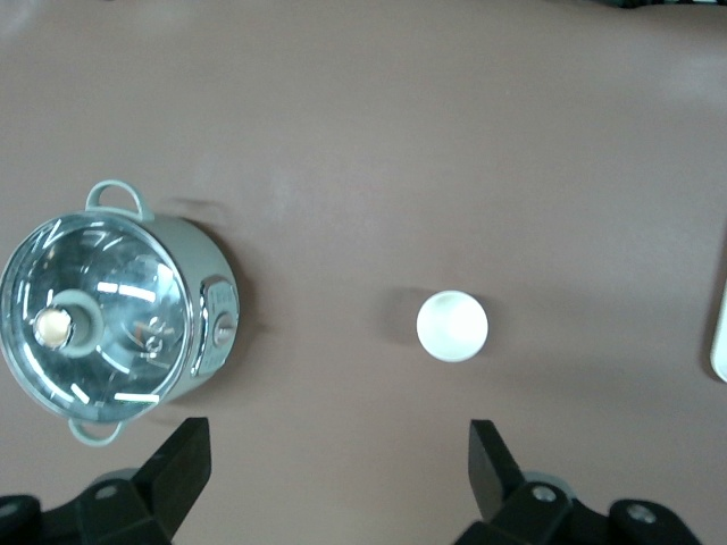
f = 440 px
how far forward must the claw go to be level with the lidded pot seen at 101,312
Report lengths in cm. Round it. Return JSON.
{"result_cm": 30}
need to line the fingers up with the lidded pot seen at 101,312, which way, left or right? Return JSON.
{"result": "left"}
